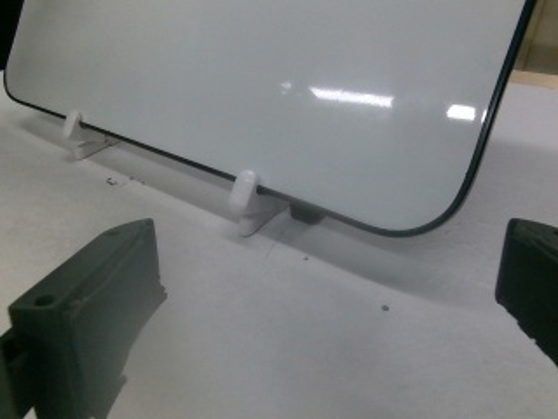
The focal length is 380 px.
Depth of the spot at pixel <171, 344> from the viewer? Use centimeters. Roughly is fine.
about 16 centimeters
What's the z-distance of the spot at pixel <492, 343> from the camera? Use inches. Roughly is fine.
about 6 inches
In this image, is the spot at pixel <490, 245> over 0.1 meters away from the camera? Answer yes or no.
yes
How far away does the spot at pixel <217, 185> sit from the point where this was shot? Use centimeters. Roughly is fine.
about 25 centimeters
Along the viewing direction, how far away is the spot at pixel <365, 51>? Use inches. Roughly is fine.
about 7 inches
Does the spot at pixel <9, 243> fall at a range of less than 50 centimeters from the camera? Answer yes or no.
yes
